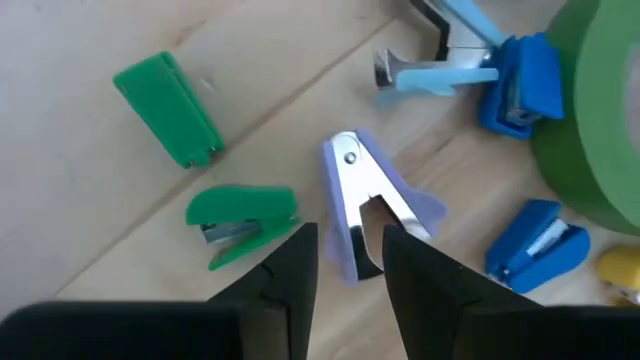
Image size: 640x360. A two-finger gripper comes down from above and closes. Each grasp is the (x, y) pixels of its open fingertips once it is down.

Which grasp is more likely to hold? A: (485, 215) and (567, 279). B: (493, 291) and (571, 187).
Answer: A

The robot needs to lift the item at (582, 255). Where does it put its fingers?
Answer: [[491, 215], [561, 280]]

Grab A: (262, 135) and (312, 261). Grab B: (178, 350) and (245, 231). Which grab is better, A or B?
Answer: A

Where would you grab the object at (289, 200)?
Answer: [[215, 289], [277, 158]]

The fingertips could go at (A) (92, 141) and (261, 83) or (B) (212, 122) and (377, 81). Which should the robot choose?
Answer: A

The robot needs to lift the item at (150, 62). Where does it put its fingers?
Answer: [[131, 141], [230, 92]]

